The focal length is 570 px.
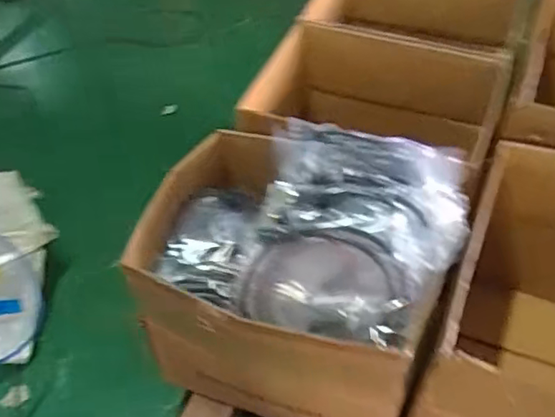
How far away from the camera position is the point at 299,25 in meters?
1.307

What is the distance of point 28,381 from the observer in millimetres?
1327

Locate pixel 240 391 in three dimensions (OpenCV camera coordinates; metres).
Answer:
(-0.067, 0.337, 1.028)

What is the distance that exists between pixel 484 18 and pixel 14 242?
1290mm

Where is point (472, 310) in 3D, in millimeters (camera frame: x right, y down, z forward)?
(448, 235, 1283)

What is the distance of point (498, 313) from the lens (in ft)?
4.166

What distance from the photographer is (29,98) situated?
7.241 feet

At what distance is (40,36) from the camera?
2.424 meters

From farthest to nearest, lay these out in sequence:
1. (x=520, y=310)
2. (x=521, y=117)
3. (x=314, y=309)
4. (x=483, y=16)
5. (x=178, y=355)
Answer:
1. (x=483, y=16)
2. (x=520, y=310)
3. (x=521, y=117)
4. (x=178, y=355)
5. (x=314, y=309)

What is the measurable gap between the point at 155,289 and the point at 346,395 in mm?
353

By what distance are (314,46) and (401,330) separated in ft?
2.378

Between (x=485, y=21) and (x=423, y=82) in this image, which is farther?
(x=485, y=21)

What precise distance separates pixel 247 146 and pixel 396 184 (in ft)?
1.035

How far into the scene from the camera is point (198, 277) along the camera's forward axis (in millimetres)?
997

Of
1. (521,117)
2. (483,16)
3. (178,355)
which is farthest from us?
(483,16)

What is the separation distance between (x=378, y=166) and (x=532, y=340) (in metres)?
0.579

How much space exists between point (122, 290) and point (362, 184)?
732mm

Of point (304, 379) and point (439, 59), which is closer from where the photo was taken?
point (304, 379)

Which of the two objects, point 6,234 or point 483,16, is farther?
point 483,16

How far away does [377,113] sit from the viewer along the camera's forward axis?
1425 mm

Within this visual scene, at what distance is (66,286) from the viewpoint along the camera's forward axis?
4.748ft

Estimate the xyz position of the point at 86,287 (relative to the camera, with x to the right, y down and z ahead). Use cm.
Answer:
(-47.2, 19.9, 143.3)

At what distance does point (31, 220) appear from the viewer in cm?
140.6
